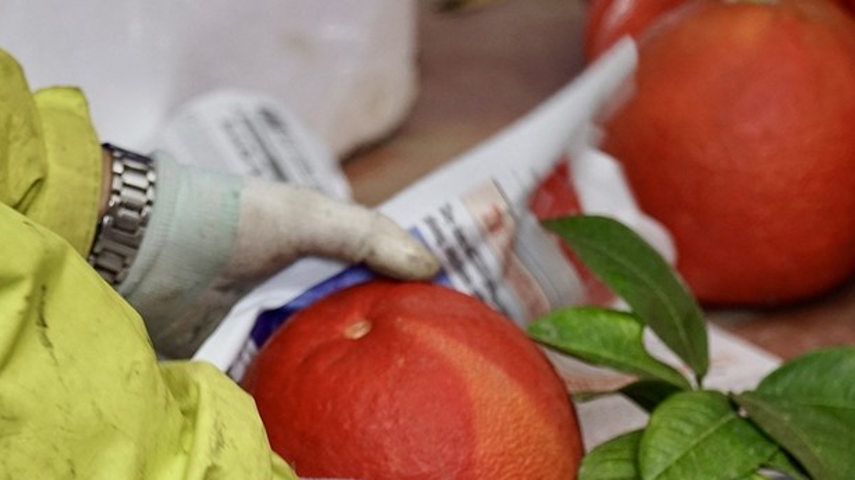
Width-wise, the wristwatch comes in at 2.1 cm.
